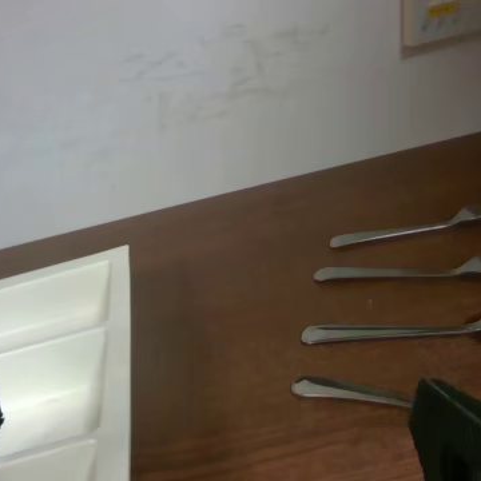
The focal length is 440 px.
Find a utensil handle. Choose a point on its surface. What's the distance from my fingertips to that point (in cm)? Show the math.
Where the fingertips would meet: at (199, 398), depth ≈ 9.5 cm
Utensil handle: at (313, 386), depth ≈ 29.7 cm
Forward = object depth − fingertip depth = 29.7 − 9.5 = 20.2 cm
Right of the fingertips ≈ 7.8 cm
Down from the fingertips ≈ 6.7 cm
Straight-line distance = √(forward² + right² + down²) = √(20.2² + 7.8² + 6.7²) = 22.7 cm
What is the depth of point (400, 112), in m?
0.58
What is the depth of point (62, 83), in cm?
54.0
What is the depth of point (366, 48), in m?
0.54
